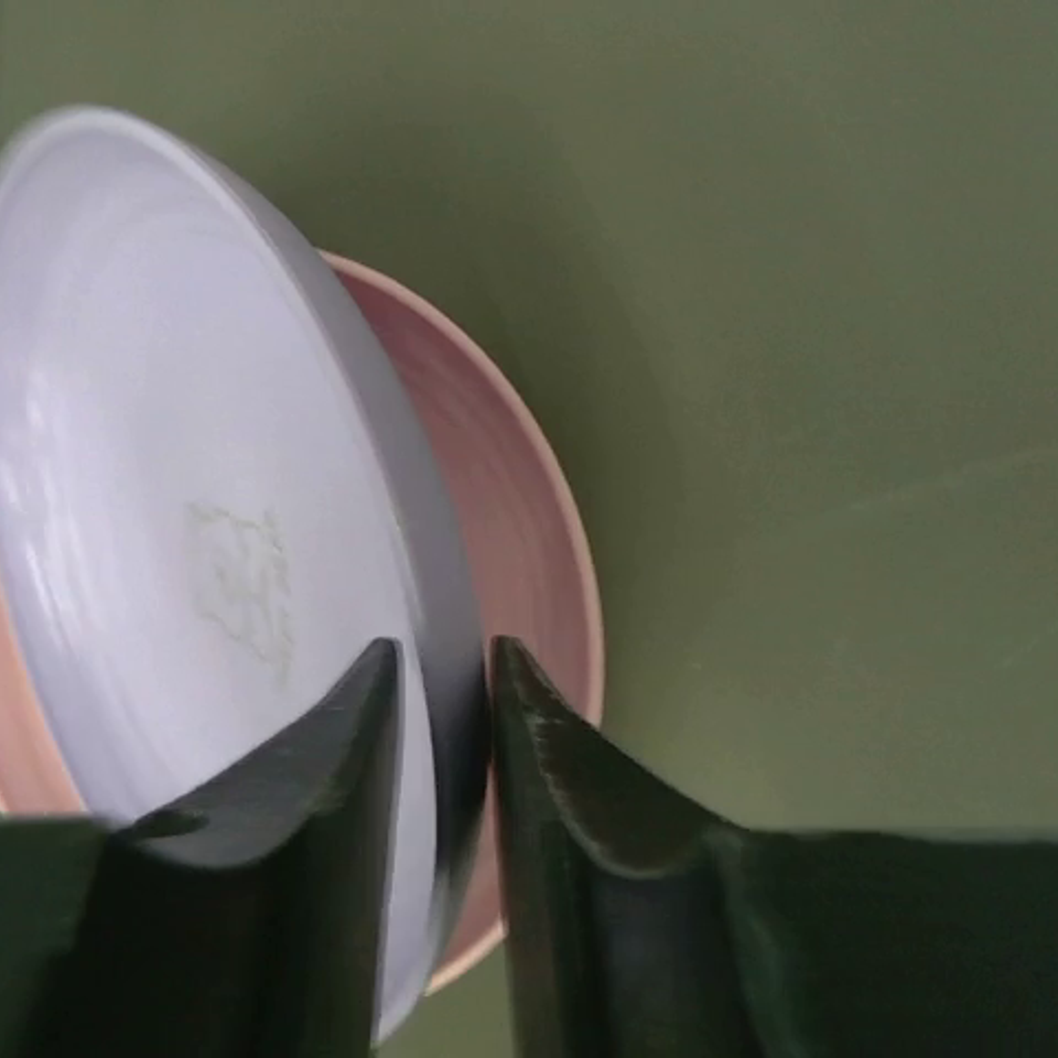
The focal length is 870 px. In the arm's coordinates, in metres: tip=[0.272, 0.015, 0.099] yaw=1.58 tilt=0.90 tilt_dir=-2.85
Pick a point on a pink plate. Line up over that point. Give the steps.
Pink plate: at (523, 534)
Going straight down, the gripper lands at: (544, 612)
Gap right in the image ≈ -0.006 m
Gap up in the image ≈ 0.020 m
Image right, in the arm's axes = (cos(yaw), sin(yaw)) = (cos(1.58), sin(1.58)) = (-0.009, 1.000)
Image up, in the arm's axes = (-sin(yaw), cos(yaw)) = (-1.000, -0.009)
Move = gap right × image right + gap up × image up = -0.006 × (-0.009, 1.000) + 0.020 × (-1.000, -0.009) = (-0.020, -0.006) m
Target = tip + move = (0.272, 0.015) + (-0.020, -0.006) = (0.252, 0.009) m
Length of the move = √((-0.020)² + (-0.006)²) = 0.021 m
Lined up before moving (within 0.02 m)? 0.021 ≥ 0.02, so no
